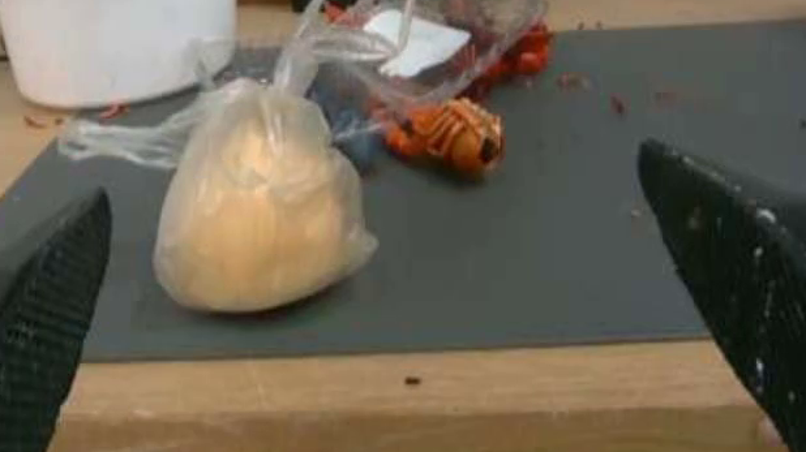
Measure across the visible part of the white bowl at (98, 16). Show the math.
Actual span ~ 18.5 cm
Endpoints: (1, 29), (235, 0)
Apparent span = sqrt((235 - 1)**2 + (29 - 0)**2) = 236 px
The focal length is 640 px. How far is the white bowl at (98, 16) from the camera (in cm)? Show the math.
Distance = focal length * actual span / apparent span = 640 * 18.5 / 236 = 50.2 cm
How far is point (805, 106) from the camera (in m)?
0.426
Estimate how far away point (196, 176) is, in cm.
26.1
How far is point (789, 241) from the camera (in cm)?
8.4
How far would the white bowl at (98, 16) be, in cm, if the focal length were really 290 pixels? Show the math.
Distance = focal length * actual span / apparent span = 290 * 18.5 / 236 = 22.7 cm
